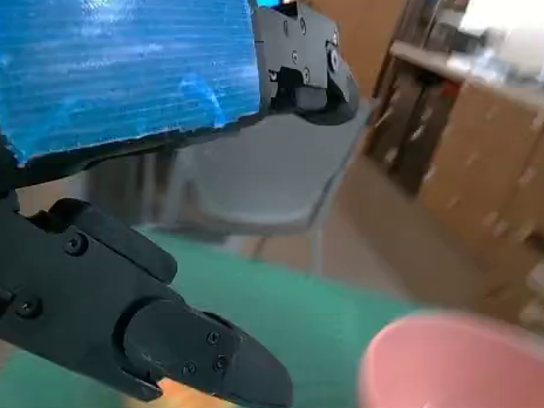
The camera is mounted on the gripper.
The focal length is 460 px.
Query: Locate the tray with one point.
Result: I can't spot any tray.
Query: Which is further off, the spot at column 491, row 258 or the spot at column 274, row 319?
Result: The spot at column 491, row 258.
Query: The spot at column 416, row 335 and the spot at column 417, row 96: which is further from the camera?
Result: The spot at column 417, row 96.
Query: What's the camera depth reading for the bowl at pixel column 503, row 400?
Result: 0.35 metres.
